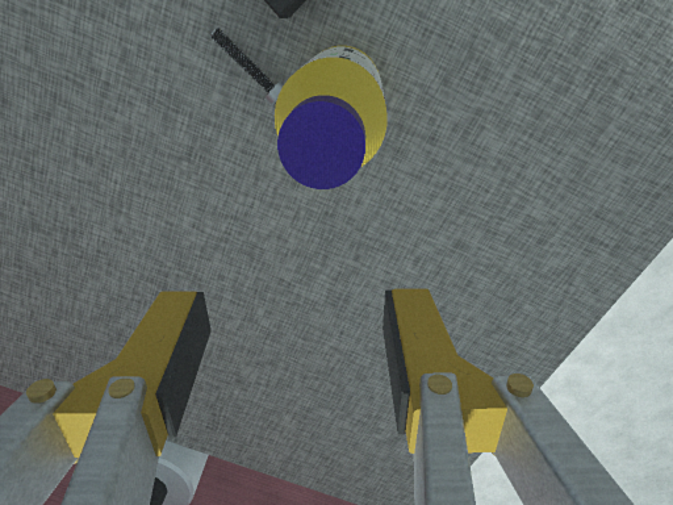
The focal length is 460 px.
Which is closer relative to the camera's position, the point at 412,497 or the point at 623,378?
the point at 412,497

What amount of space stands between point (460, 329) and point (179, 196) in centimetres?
23.3

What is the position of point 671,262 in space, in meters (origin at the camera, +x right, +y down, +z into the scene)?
(0.794, 0.023, 1.083)

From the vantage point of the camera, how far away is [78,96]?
292 mm

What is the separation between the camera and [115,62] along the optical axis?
0.921 feet

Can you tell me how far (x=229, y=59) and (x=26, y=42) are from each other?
0.409 ft

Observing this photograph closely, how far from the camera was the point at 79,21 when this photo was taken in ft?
0.89

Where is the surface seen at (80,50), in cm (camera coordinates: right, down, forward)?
(-15.6, -12.3, 27.9)

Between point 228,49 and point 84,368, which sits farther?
point 84,368

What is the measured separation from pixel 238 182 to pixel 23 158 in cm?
14.9

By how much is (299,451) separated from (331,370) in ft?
0.35

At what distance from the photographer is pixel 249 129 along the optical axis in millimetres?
295

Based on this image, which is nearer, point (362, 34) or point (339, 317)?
point (362, 34)

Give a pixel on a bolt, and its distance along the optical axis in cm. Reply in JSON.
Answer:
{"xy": [247, 65], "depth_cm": 26.7}

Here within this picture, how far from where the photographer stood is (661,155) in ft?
0.94

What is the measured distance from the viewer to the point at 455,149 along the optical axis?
293 mm

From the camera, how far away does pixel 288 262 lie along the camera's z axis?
13.33 inches

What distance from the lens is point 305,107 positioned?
14.9 cm

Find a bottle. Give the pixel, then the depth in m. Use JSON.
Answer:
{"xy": [329, 122], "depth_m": 0.150}
